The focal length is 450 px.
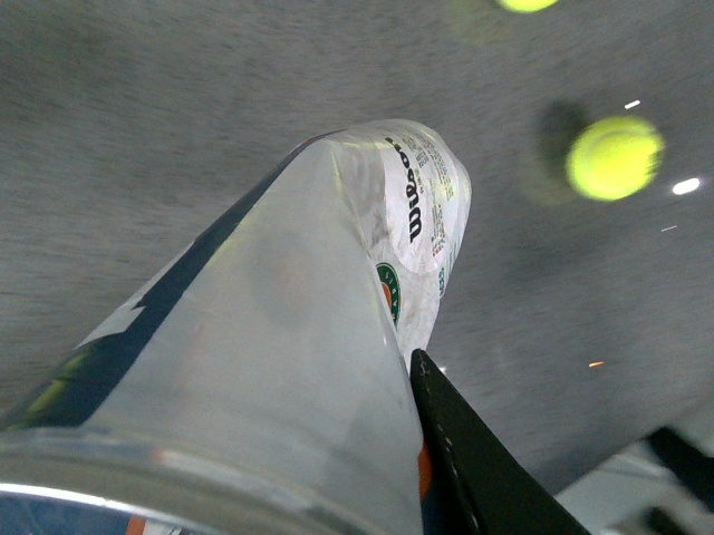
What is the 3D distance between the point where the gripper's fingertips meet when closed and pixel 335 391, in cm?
3.5

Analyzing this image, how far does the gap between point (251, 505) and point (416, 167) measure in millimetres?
130

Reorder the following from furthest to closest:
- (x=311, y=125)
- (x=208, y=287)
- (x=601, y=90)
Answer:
1. (x=601, y=90)
2. (x=311, y=125)
3. (x=208, y=287)

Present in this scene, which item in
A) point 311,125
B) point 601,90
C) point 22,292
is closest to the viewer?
point 22,292

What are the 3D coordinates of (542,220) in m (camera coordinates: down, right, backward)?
(-0.048, 0.164, -0.391)

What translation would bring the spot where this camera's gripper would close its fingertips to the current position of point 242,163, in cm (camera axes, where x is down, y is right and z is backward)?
(-9.7, -8.6, -20.1)

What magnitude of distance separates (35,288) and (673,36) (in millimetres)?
581

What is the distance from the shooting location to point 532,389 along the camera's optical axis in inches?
15.83

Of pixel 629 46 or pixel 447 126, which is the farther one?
pixel 629 46

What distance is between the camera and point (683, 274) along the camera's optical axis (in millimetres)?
461

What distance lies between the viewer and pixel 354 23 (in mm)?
324

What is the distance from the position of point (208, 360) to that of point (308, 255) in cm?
2.9

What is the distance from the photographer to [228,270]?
0.075 meters

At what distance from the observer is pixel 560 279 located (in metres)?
0.404

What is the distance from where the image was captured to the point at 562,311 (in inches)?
16.03

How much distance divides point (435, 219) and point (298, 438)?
0.120m

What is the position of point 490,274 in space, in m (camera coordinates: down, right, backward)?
(0.001, 0.113, -0.376)

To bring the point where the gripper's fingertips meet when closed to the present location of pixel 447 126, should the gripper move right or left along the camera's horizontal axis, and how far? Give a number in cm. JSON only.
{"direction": "right", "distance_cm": 6.4}

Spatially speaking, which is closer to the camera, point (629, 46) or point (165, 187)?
point (165, 187)

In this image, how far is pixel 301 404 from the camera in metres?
0.065

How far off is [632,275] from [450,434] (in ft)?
1.461

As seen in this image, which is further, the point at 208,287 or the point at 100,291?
the point at 100,291

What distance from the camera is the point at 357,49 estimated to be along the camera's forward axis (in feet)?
1.067

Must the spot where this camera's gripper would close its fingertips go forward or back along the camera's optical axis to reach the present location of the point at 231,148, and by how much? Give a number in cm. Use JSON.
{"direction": "forward", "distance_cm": 19.8}

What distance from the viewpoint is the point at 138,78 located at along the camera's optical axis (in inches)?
10.96

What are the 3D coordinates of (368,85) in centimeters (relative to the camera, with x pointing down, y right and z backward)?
(-14.0, 0.9, -33.0)

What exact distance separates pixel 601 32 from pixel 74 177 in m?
0.446
